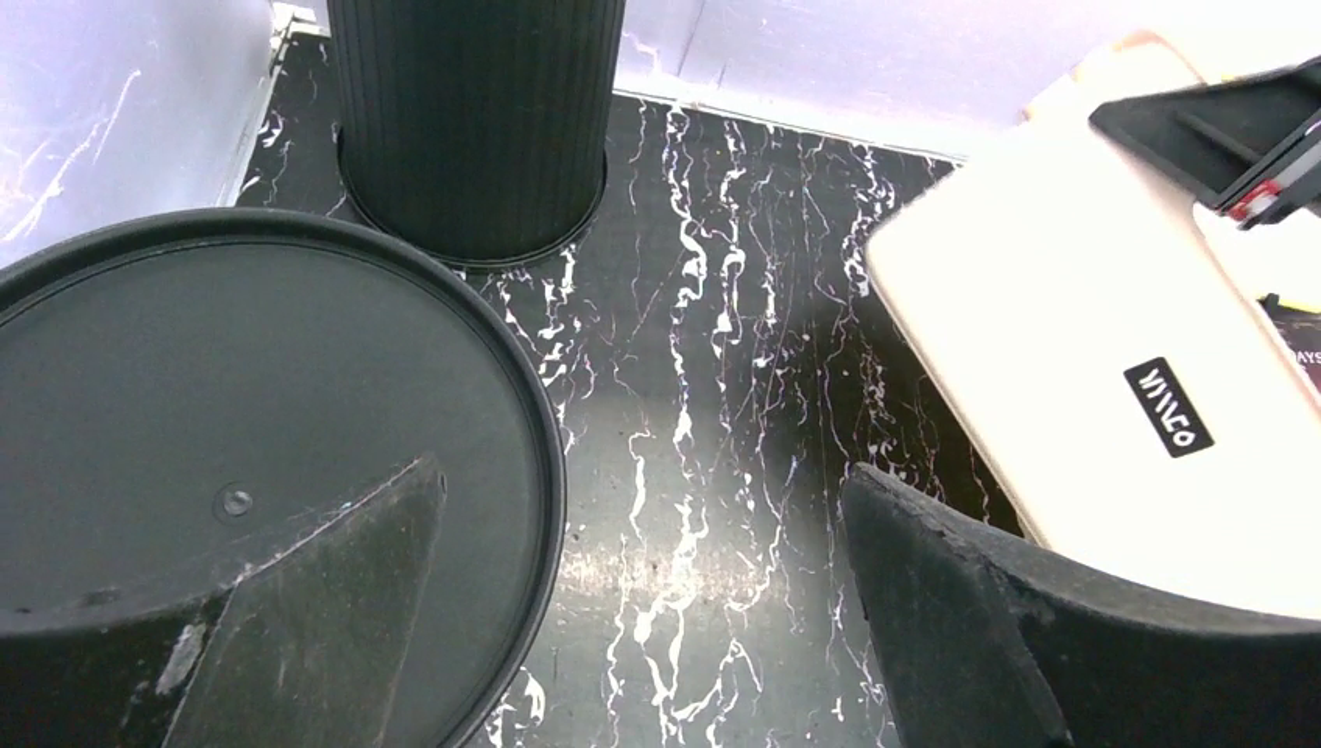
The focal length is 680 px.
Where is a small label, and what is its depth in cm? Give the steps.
Location: (1162, 398)
Edges: (1142, 364), (1194, 451)
Apparent size = √((1194 − 1142)² + (451 − 364)²) = 101 px
True size ≈ 5.3 cm
Depth = focal length × true size ÷ apparent size = 680 × 5.3 ÷ 101 = 35.7 cm
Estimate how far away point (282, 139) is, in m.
0.58
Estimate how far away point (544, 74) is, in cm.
41.9
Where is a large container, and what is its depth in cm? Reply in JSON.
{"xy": [474, 78], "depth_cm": 40.9}
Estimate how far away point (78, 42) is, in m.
0.39
